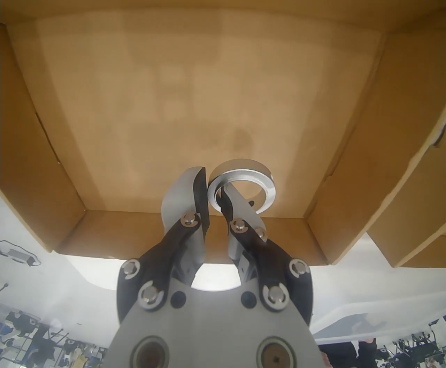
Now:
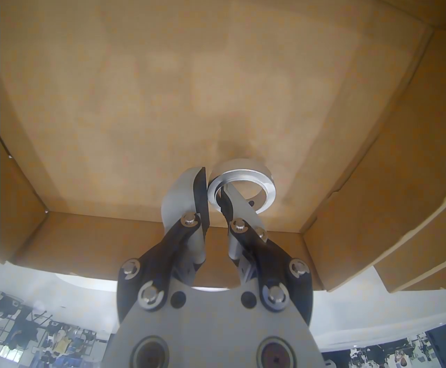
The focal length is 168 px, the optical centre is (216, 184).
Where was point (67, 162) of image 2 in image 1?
[107, 165]
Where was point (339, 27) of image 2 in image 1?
[311, 45]
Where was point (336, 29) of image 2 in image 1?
[308, 48]
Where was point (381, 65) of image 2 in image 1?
[348, 69]
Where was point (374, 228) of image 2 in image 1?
[361, 199]
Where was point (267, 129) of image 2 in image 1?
[265, 127]
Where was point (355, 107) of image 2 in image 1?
[333, 103]
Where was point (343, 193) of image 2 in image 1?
[335, 176]
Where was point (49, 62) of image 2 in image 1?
[99, 87]
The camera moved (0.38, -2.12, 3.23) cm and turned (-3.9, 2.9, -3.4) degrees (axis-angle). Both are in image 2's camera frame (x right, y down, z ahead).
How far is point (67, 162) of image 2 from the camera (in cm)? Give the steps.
Same point in image 1: (107, 165)
Lens distortion: too large to triangulate
Depth ≈ 14.2 cm
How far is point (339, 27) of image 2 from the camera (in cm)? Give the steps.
Same point in image 1: (311, 45)
Lens distortion: too large to triangulate
Depth ≈ 8.3 cm
